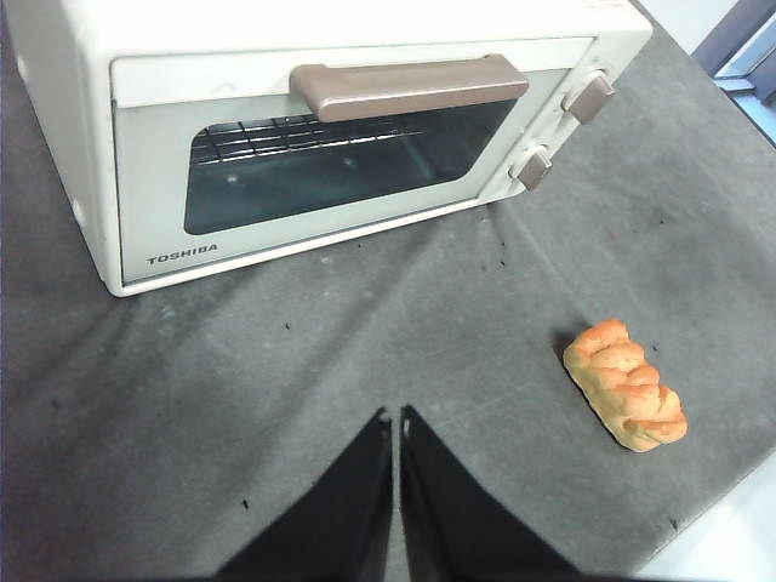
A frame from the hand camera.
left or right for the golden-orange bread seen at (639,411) right
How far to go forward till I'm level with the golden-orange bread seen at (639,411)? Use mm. approx. 239 mm
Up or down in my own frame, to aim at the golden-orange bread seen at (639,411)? down
